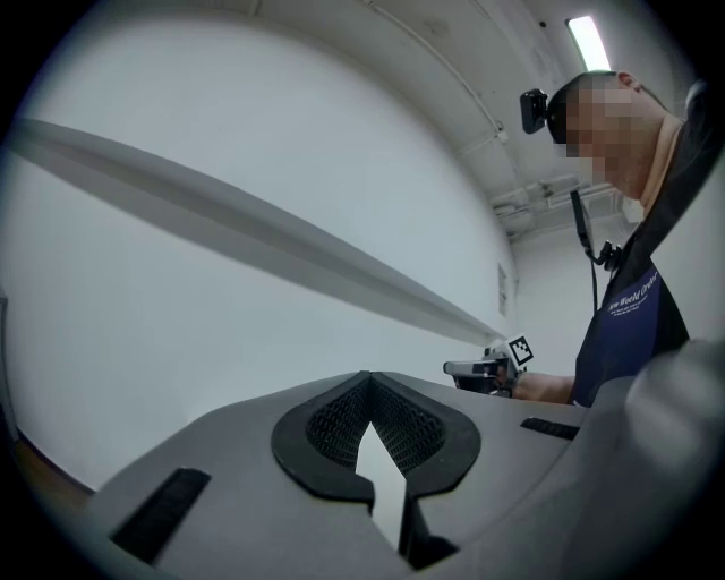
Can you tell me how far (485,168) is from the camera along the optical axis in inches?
59.00

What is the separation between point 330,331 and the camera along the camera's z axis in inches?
27.38

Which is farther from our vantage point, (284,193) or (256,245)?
(256,245)

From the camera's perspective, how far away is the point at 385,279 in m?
0.841

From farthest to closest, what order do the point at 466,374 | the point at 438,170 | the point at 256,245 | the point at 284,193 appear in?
the point at 438,170 > the point at 256,245 > the point at 284,193 > the point at 466,374

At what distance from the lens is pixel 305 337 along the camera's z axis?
63.4 cm

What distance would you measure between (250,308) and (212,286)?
156 mm

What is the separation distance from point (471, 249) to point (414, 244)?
75.2 cm

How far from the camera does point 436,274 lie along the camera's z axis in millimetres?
871

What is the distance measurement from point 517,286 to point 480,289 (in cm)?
161.0

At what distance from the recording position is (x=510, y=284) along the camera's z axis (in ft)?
6.403

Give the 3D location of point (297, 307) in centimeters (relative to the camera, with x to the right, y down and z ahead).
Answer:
(-26.7, 7.2, 63.1)

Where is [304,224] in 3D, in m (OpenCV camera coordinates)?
(-0.204, -0.210, 0.522)

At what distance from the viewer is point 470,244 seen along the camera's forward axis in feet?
3.984

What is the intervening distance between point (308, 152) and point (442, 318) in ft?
4.088

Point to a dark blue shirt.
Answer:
(629, 330)

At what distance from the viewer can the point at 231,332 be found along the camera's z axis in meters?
0.486

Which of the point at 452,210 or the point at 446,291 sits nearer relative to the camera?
the point at 446,291
